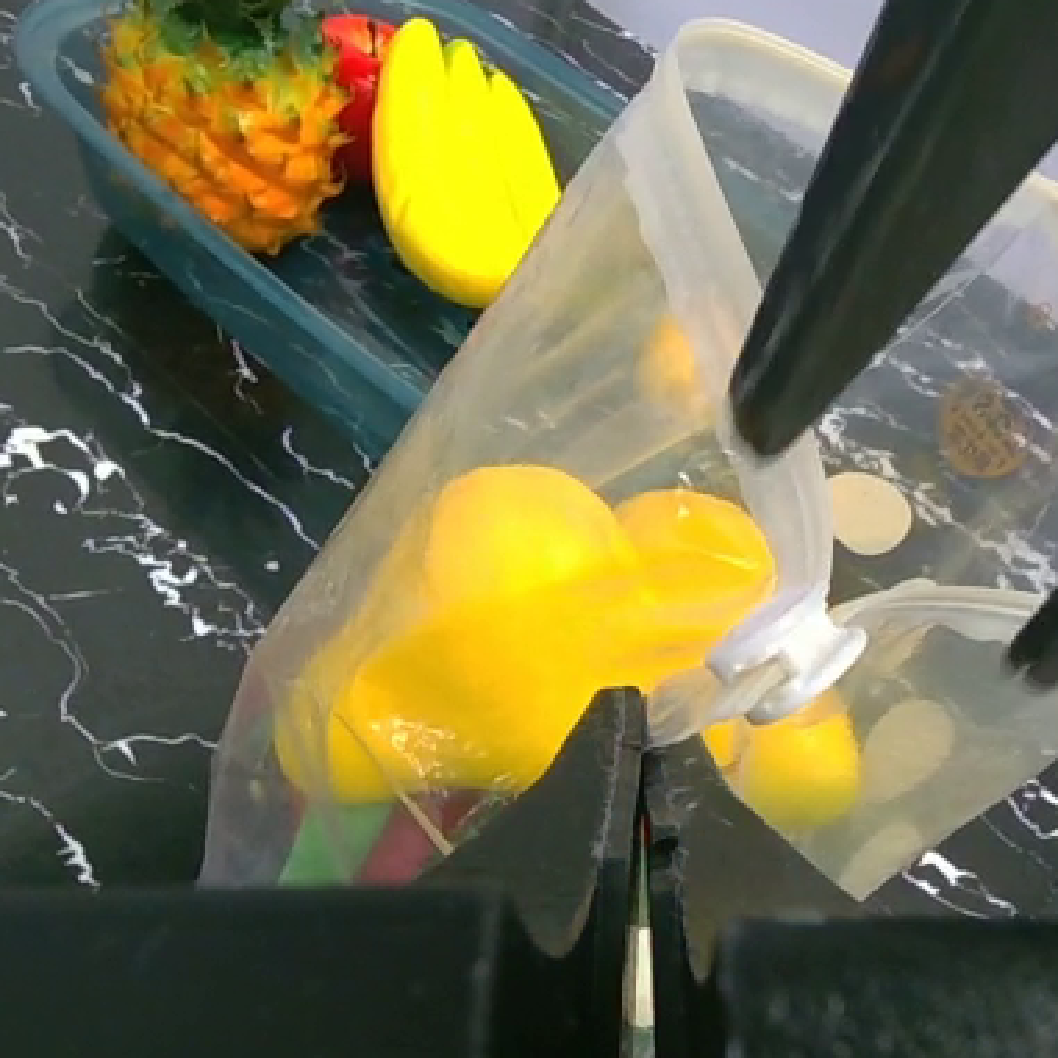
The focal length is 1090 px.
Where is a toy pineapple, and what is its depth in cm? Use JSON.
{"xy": [226, 95], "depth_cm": 43.0}
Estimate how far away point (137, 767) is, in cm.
33.0
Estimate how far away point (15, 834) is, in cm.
30.6
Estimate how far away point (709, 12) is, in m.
0.838
